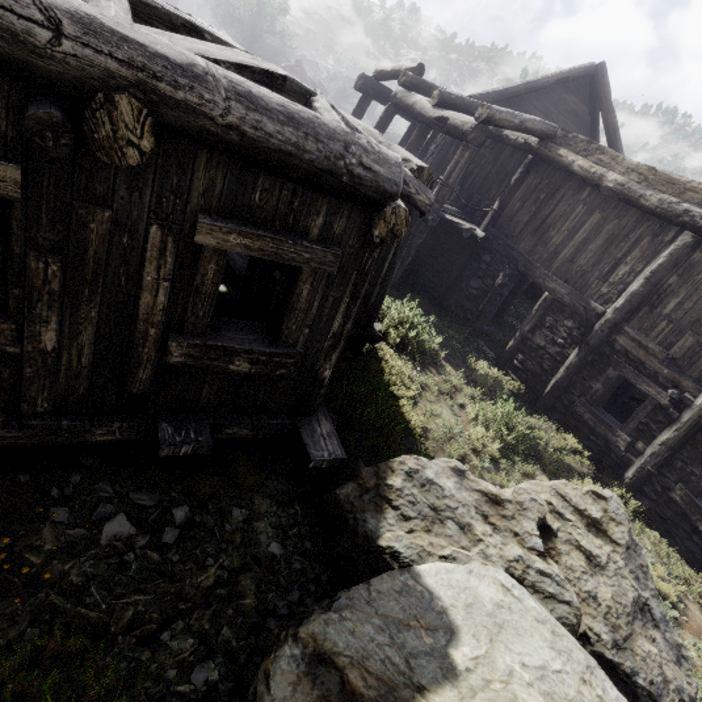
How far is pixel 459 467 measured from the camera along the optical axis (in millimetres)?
4652

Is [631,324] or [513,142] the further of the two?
[513,142]

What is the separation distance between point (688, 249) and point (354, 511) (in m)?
8.53

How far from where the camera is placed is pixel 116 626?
3140 millimetres

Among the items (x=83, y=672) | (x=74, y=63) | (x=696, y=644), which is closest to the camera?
(x=74, y=63)

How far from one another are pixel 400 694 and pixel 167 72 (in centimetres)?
415

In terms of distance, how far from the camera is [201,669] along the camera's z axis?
3.11 m

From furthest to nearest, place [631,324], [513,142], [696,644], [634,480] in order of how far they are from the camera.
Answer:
[513,142]
[631,324]
[634,480]
[696,644]

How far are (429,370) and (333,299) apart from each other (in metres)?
5.29

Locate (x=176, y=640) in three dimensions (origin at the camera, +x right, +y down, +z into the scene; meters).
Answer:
(-1.36, 2.27, 3.21)

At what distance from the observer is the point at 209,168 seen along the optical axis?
10.6 feet

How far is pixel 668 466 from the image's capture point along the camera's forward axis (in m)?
7.78

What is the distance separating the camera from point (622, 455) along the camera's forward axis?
838cm

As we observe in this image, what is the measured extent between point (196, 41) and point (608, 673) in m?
7.32

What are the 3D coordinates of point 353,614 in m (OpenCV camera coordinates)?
(0.02, 1.90, 2.91)

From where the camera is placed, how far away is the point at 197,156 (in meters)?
3.15

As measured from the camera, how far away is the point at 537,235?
11027mm

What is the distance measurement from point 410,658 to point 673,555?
717 cm

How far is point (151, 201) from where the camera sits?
3184mm

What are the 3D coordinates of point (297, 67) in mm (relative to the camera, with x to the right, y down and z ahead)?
(-5350, -28733, 44605)

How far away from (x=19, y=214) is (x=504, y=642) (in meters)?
4.58

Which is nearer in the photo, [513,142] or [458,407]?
[458,407]

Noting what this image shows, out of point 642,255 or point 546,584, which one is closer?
point 546,584
